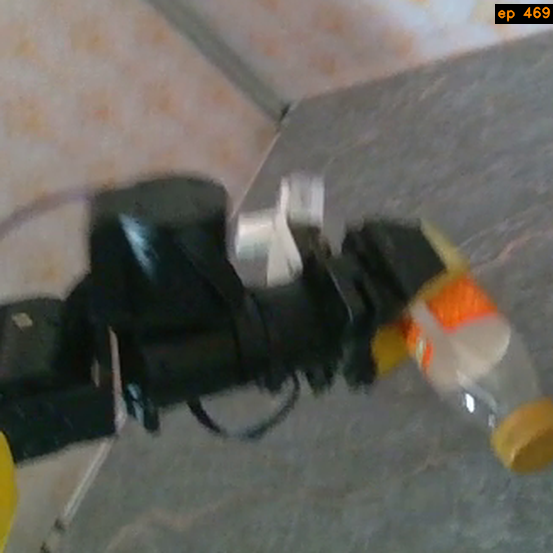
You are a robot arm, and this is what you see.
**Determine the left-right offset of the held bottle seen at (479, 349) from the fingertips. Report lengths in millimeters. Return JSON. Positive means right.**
{"right_mm": 76}

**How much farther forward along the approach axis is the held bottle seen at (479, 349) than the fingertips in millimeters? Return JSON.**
{"estimate_mm": 230}

